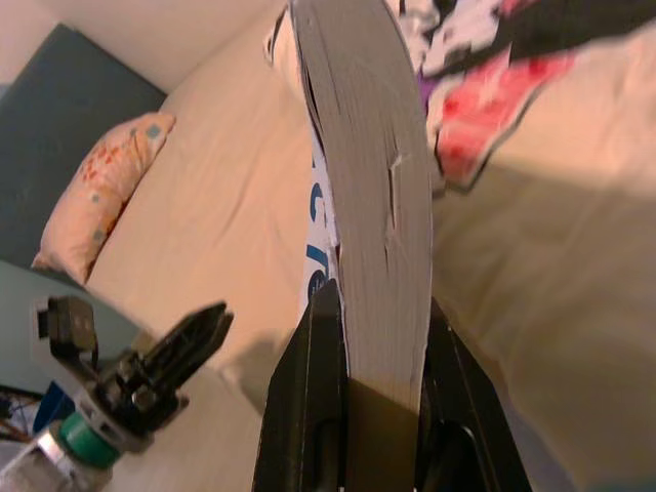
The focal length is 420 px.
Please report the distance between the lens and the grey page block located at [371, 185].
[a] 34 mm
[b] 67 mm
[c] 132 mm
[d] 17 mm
[b] 67 mm
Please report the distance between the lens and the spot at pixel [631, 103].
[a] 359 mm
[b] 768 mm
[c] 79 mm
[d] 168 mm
[d] 168 mm
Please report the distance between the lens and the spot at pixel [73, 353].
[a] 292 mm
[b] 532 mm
[a] 292 mm
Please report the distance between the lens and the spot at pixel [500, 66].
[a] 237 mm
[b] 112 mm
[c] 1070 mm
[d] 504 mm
[a] 237 mm
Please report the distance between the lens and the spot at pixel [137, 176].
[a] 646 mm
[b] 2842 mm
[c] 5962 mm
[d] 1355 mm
[d] 1355 mm
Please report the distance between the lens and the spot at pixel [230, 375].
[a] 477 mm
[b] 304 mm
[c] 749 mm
[a] 477 mm
